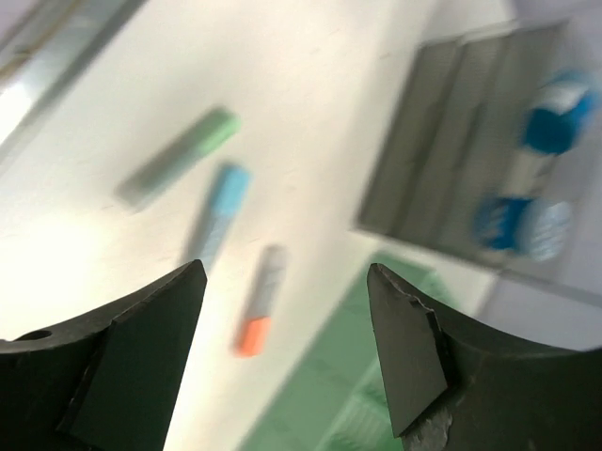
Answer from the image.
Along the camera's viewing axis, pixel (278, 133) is 37.1 centimeters out.
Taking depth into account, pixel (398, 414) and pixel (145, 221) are 26.8 centimeters apart.
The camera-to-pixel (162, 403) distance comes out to 10.8 centimeters.
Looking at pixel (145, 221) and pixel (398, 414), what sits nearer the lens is pixel (398, 414).
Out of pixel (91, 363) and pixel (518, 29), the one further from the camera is pixel (518, 29).
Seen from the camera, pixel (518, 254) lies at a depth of 37.1 centimeters.
